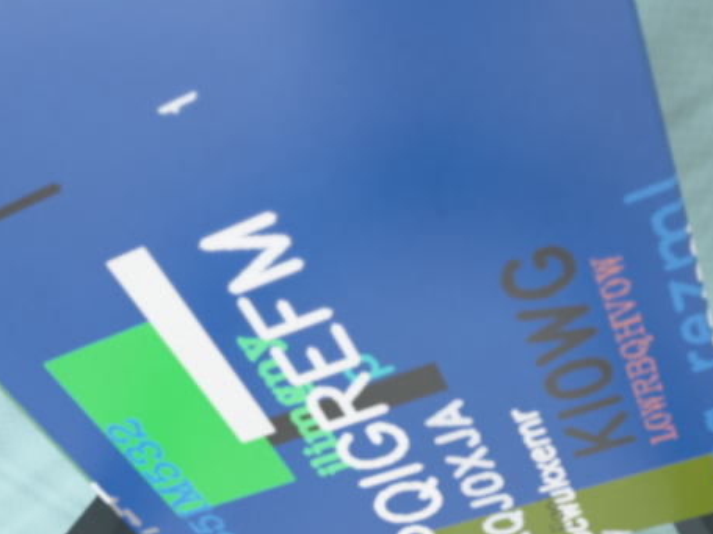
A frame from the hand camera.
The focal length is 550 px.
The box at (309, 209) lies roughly 5.0 centimetres from the fingertips.
